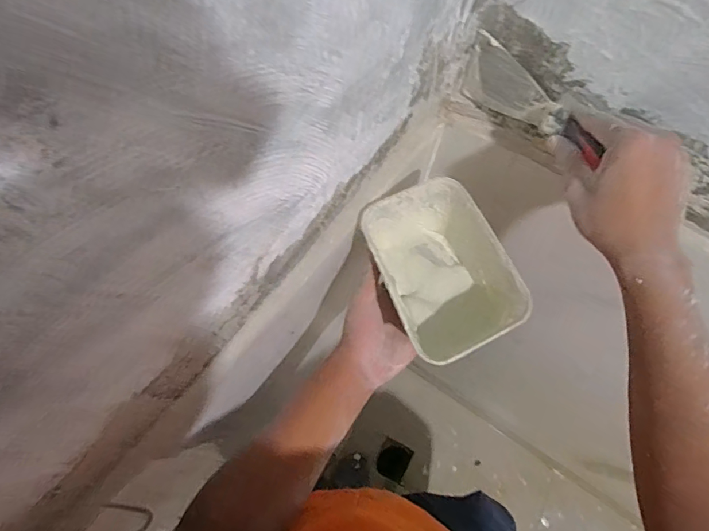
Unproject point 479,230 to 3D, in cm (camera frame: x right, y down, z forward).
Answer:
(12.6, -3.5, 46.5)

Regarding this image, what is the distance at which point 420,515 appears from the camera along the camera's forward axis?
0.511 m

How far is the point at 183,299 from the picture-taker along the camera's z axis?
0.945ft

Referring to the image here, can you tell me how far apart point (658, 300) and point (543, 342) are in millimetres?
1177

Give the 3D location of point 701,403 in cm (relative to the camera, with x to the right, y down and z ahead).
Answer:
(24.4, 9.7, 32.2)

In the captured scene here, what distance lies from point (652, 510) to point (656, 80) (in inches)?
13.31

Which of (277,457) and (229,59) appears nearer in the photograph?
(229,59)

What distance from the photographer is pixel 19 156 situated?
143 millimetres

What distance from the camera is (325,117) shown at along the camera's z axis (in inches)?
11.77

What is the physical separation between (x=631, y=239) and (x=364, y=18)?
254mm

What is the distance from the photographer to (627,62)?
371mm

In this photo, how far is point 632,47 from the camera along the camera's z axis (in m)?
0.361

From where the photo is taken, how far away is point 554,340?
1438 mm

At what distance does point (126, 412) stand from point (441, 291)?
0.322m

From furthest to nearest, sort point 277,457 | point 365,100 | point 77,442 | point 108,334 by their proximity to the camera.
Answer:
point 277,457
point 365,100
point 77,442
point 108,334

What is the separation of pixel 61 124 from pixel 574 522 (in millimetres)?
1623

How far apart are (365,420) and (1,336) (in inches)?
52.07

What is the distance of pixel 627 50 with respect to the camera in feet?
1.197

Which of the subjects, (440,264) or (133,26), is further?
(440,264)

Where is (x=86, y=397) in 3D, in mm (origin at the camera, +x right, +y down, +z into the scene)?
(-153, 75, 262)

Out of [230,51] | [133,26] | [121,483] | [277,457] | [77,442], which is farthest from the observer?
[277,457]

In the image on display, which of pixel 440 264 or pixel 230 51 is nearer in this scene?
pixel 230 51

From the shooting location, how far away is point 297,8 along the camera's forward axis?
210 millimetres
